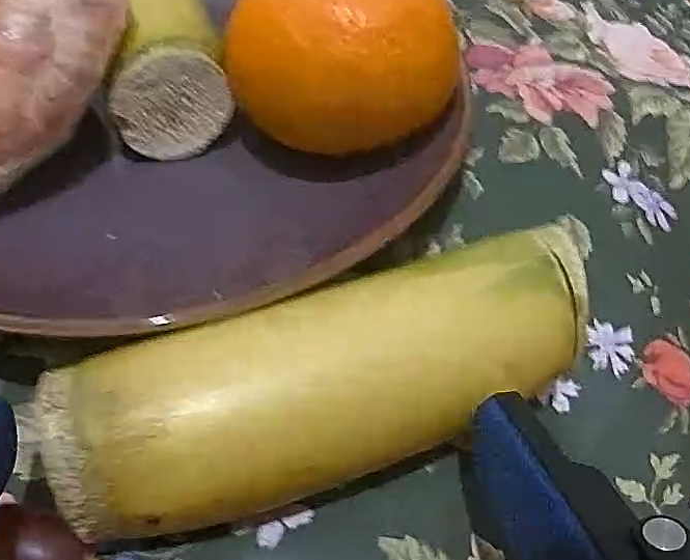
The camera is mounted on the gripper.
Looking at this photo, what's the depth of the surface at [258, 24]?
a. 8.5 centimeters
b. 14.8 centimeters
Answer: b
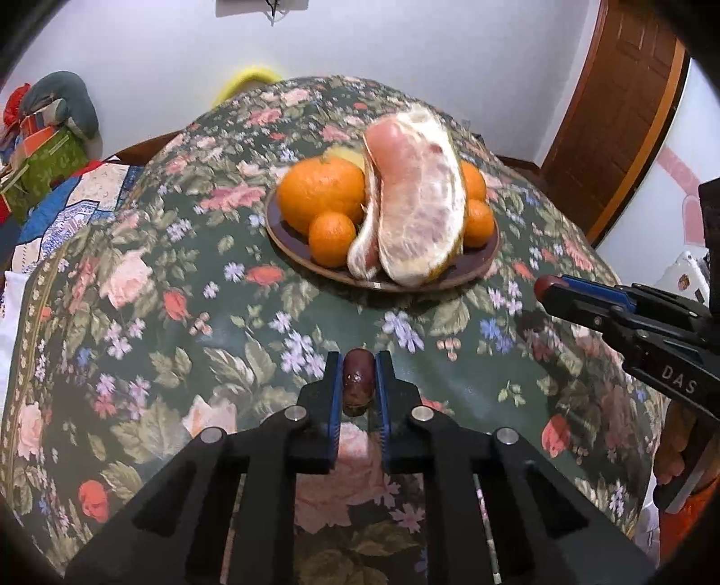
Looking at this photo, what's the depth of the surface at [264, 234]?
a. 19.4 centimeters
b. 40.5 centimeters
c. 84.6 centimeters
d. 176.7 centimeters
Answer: a
